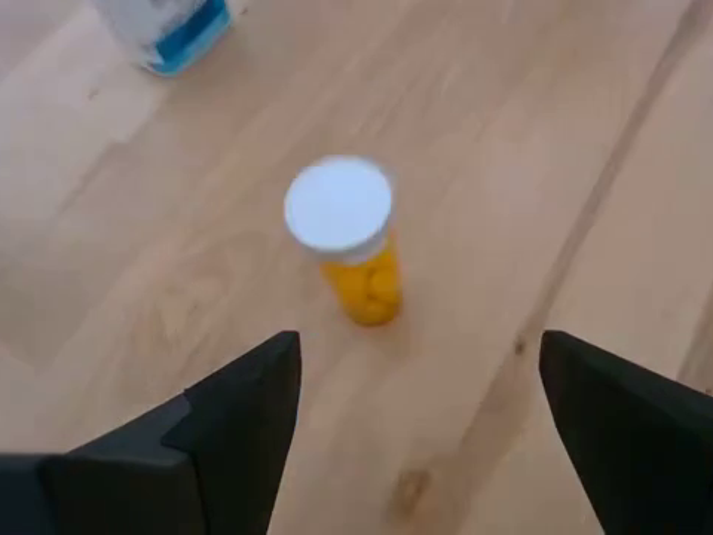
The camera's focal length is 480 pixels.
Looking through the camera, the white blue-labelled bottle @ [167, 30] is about 210 millimeters away.
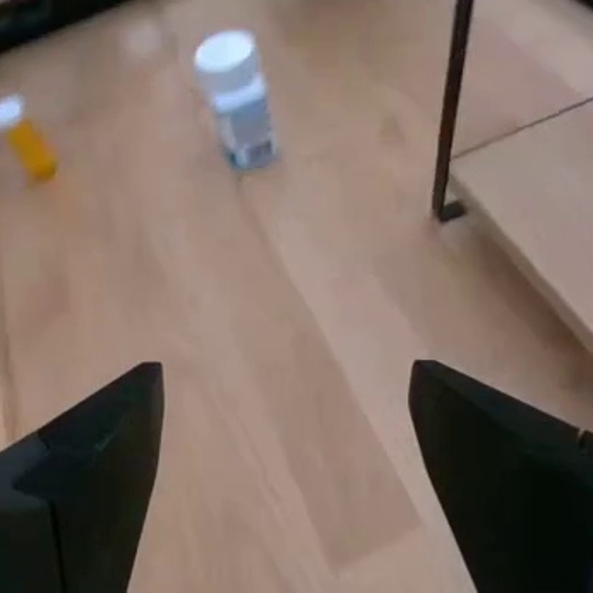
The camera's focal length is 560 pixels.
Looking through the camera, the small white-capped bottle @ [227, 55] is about 348 millimeters away.
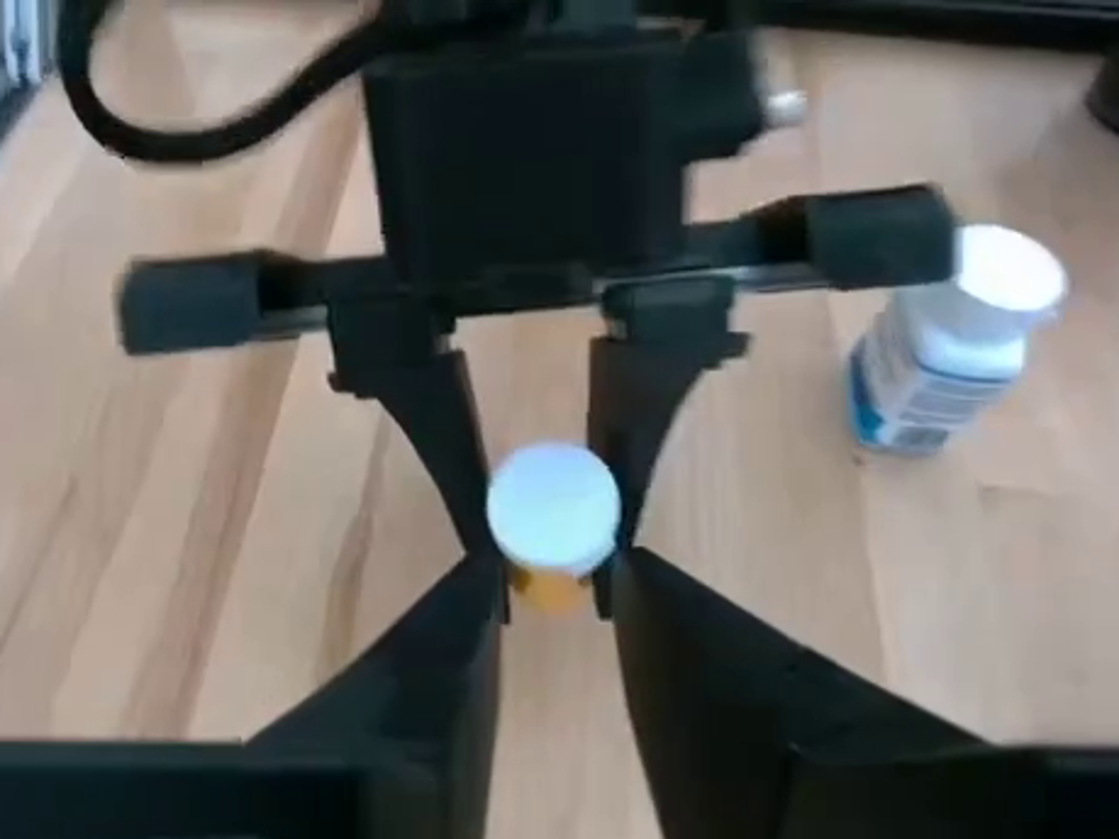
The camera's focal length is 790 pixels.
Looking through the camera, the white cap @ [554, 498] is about 159 millimeters away.
